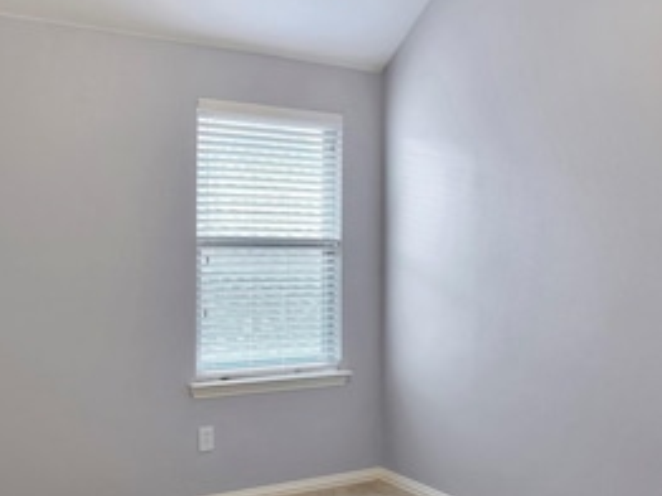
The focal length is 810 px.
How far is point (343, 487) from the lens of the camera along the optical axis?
444 centimetres

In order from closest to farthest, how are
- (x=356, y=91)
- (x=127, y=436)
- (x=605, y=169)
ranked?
1. (x=605, y=169)
2. (x=127, y=436)
3. (x=356, y=91)

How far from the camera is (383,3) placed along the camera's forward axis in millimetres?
4175

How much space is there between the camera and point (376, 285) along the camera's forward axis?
4.65 m

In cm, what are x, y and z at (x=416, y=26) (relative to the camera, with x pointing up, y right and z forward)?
(117, 45, 435)

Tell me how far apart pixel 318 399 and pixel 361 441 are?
1.29 ft

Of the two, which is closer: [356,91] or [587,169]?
[587,169]

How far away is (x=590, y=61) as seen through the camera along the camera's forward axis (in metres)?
3.34

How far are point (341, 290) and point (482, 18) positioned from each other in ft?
5.29

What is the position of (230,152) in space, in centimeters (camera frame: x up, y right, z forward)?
(49, -53, 423)

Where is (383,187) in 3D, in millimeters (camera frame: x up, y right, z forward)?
(340, 299, 4647)

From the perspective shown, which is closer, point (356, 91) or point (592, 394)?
point (592, 394)

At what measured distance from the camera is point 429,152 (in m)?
4.28

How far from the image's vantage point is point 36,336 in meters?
3.69

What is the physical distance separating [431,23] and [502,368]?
1797 millimetres

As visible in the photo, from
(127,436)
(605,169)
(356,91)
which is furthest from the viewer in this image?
(356,91)

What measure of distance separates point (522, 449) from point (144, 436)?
1.80 metres

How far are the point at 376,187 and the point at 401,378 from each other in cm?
109

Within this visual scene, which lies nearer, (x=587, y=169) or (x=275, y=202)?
(x=587, y=169)

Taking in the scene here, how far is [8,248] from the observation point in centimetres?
363

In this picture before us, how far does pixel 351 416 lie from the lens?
14.9ft

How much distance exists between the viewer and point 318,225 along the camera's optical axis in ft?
14.8

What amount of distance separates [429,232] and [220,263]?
3.61 feet
